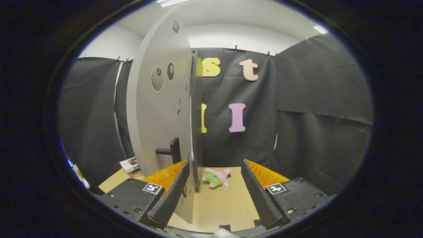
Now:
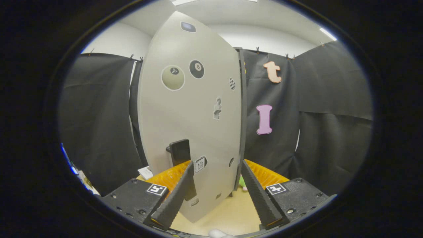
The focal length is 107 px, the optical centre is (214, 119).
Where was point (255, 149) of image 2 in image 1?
[228, 148]
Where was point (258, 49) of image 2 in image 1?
[236, 47]
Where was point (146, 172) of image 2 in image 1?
[126, 164]
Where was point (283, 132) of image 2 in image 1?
[259, 131]
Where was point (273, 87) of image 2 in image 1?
[248, 85]
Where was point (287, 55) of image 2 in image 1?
[268, 53]
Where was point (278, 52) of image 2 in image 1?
[259, 49]
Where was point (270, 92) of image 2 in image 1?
[244, 90]
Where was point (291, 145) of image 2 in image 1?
[269, 145]
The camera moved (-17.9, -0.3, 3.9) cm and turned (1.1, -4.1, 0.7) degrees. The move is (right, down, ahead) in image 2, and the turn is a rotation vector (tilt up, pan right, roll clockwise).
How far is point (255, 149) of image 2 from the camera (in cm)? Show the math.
Same point in image 1: (228, 148)
Lens distortion: too large to triangulate
Estimated depth ≈ 92.7 cm
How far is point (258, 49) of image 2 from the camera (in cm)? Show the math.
Same point in image 1: (236, 47)
Lens distortion: too large to triangulate
Estimated depth ≈ 81.0 cm
